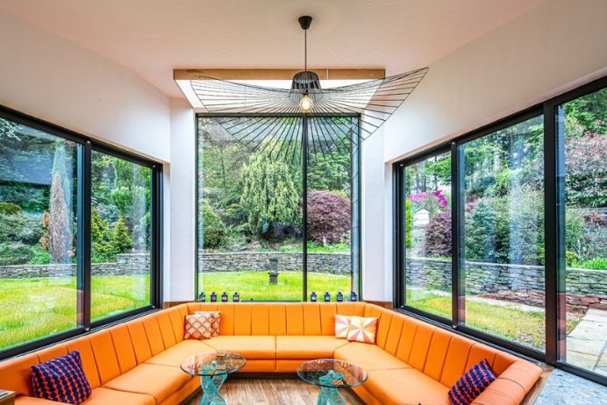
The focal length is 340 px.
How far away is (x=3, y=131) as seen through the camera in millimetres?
2520

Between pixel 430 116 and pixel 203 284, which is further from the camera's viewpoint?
pixel 203 284

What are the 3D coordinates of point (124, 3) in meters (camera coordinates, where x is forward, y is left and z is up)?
(2.46, 1.31, 1.42)

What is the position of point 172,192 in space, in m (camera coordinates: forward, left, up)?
(4.24, 1.73, 0.11)

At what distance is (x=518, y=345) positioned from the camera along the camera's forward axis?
8.94 feet

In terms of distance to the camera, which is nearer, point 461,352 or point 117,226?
point 461,352

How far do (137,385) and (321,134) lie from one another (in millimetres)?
3699

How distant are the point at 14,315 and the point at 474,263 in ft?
13.2

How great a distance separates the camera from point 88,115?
10.1 feet

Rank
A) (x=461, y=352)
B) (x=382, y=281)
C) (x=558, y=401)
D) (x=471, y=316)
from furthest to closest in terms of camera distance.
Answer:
(x=382, y=281) > (x=471, y=316) > (x=461, y=352) > (x=558, y=401)

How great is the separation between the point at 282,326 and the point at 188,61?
3.12 m

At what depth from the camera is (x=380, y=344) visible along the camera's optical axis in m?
3.68

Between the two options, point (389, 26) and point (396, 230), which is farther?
point (396, 230)

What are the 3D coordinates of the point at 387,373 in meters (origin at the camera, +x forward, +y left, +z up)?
(2.88, -0.72, -1.51)

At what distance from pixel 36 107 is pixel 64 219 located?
100cm

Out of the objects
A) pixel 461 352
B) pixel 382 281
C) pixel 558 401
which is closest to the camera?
pixel 558 401

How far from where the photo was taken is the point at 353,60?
3502 millimetres

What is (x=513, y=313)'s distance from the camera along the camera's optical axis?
2824 mm

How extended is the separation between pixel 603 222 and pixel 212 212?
378cm

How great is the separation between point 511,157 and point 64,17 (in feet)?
12.2

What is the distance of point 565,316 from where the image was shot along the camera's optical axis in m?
2.42

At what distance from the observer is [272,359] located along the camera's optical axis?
342 cm

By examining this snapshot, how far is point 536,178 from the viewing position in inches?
108
